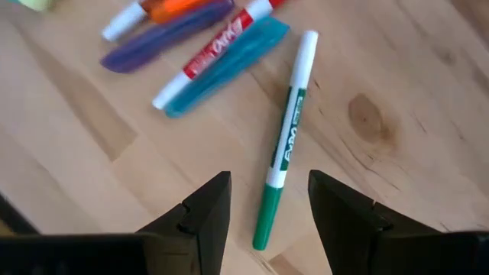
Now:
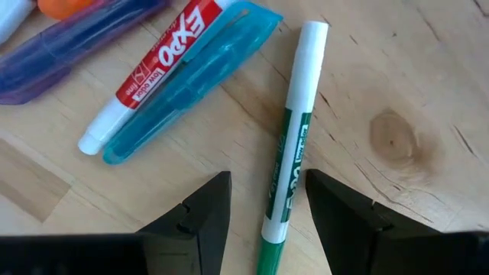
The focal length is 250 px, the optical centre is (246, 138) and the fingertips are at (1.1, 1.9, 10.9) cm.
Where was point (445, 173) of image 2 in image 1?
[407, 148]
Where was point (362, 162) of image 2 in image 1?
[343, 133]
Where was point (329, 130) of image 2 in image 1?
[319, 106]
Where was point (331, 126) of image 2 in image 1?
[320, 104]
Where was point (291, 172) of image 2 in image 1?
[289, 130]
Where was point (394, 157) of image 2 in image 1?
[367, 132]
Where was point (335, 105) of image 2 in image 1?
[323, 89]
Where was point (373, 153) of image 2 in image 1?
[351, 127]
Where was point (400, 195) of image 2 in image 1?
[373, 163]
